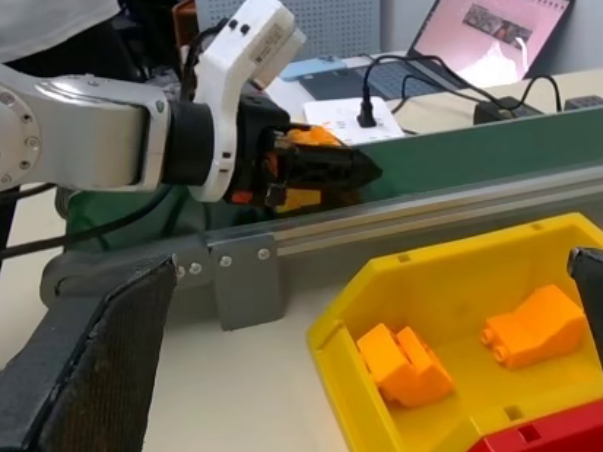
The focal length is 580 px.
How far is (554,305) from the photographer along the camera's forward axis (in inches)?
13.17

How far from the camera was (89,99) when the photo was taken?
27.9 cm

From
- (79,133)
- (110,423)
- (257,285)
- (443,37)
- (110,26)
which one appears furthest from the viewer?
(443,37)

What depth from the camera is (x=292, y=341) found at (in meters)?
0.37

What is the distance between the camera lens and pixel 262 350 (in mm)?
368

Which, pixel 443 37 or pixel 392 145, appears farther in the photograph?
pixel 443 37

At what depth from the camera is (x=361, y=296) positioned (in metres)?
0.32

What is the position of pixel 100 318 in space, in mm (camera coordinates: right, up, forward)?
(-25, -12, 73)

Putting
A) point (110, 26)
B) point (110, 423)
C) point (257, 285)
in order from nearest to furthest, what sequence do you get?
point (110, 423)
point (257, 285)
point (110, 26)

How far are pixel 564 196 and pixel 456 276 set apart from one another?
0.425ft

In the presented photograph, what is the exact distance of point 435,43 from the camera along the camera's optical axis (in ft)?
3.94

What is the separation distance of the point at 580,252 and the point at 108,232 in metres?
0.31

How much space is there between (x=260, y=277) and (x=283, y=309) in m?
0.04

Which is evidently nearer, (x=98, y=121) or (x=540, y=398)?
(x=540, y=398)

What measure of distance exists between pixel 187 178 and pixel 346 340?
124 millimetres

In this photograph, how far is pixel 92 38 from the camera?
2.890 ft

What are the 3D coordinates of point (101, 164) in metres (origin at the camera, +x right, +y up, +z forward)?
(-0.101, 0.031, 0.292)

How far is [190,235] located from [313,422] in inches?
5.24

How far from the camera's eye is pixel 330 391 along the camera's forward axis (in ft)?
1.00

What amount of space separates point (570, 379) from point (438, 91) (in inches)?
21.25

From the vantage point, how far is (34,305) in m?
0.42

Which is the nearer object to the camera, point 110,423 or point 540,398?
point 110,423

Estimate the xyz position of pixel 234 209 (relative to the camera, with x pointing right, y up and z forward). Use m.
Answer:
(-0.043, 0.011, 0.375)
